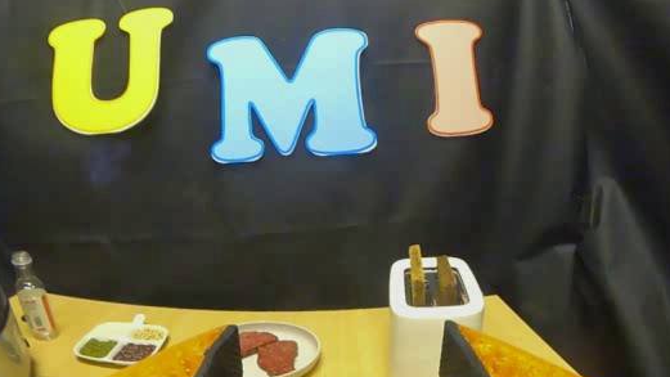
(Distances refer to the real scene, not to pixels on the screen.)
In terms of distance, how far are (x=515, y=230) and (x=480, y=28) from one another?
0.599 metres

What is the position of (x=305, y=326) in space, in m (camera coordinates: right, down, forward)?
(-0.058, 0.309, 0.765)

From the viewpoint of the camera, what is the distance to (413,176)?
0.950m

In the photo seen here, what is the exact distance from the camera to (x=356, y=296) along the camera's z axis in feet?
3.203

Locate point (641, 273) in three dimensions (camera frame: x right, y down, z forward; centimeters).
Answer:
(66.1, 22.7, 68.8)

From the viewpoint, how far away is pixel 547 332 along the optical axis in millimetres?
899

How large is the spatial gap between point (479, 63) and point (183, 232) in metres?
0.857

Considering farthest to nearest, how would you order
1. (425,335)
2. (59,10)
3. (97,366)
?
1. (59,10)
2. (97,366)
3. (425,335)

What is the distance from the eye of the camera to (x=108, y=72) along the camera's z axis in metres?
0.843

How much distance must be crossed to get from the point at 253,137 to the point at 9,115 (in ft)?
2.249

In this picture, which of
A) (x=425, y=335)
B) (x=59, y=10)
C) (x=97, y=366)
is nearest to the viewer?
(x=425, y=335)

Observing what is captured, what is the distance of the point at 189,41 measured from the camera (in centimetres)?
86.3

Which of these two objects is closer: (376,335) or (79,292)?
(376,335)

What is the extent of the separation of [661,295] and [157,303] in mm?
1164

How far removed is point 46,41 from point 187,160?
54.9 cm

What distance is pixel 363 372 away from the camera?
23.03 inches

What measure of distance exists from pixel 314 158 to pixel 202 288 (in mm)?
450

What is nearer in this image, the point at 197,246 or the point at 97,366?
the point at 97,366

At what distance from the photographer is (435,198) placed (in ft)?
3.157

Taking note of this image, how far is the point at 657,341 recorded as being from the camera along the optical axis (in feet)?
1.972

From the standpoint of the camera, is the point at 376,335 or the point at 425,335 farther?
the point at 376,335

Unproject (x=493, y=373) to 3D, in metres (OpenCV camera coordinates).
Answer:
(0.047, 0.064, 0.104)

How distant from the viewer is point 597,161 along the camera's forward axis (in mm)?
845
